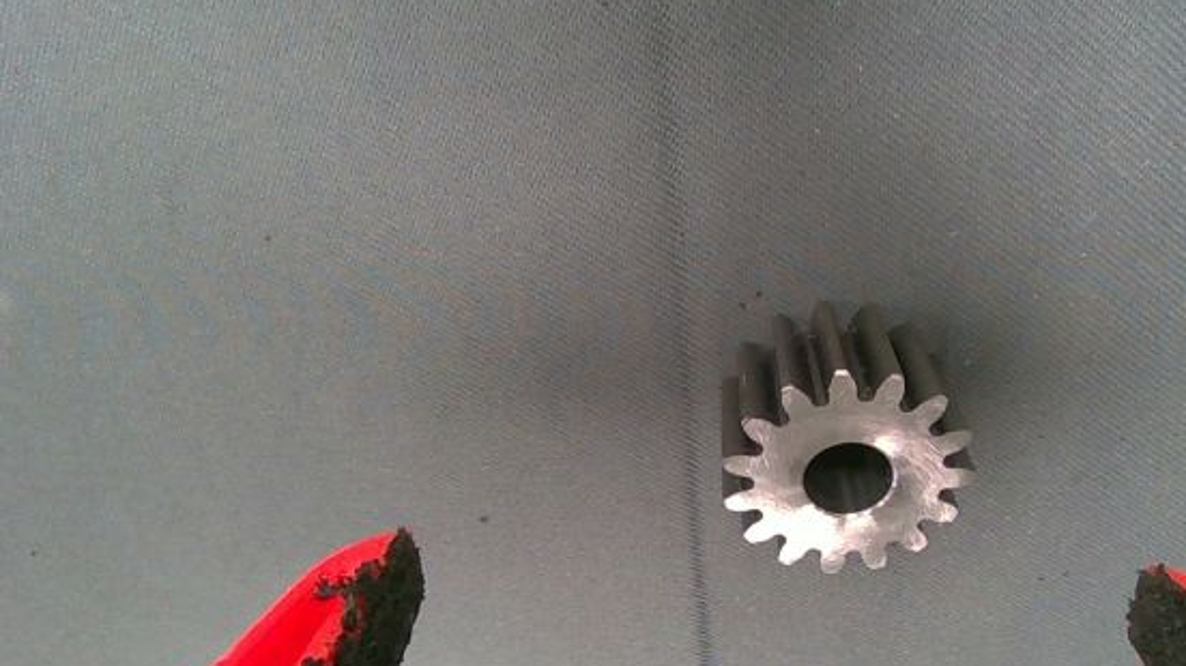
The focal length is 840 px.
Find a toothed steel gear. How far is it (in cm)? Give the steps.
Pixel: (839, 454)
Opposite edges: (722, 438), (970, 438)
Apparent span = 970 − 722 = 248 px
Physical span ≈ 3.9 cm
Depth = focal length × physical span ÷ apparent span = 840 × 3.9 ÷ 248 = 13.2 cm
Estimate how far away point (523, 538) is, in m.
0.176
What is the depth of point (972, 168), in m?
0.135
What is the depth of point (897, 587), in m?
0.182
